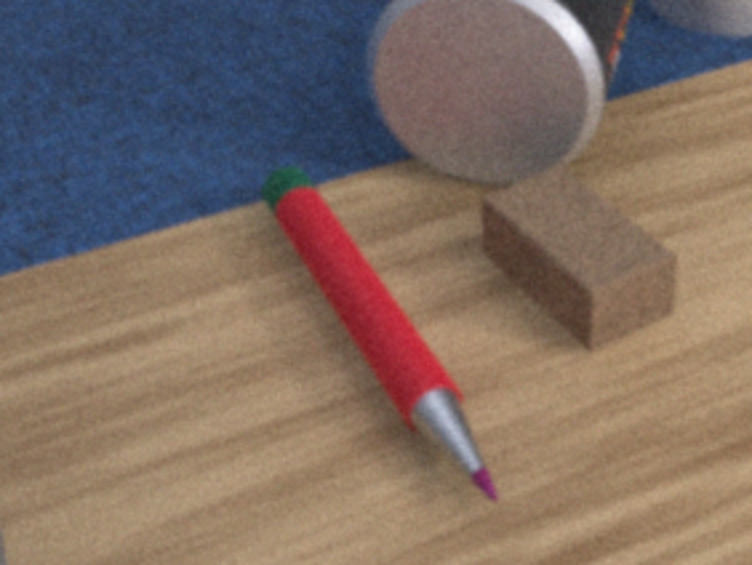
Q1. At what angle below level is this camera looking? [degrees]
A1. ~39 deg

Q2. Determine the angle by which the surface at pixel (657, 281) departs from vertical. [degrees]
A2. ~1 deg

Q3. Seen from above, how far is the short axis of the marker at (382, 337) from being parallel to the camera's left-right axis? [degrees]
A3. ~19 deg

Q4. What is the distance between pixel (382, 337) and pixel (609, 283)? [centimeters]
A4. ~6.0 cm

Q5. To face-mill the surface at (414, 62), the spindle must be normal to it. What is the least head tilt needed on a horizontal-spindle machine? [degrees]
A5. ~0 deg

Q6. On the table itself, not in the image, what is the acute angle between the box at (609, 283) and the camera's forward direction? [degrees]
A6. ~25 deg

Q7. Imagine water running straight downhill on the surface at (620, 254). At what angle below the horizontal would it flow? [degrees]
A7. ~0 deg

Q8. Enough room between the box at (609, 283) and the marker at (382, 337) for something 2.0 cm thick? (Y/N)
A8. Y

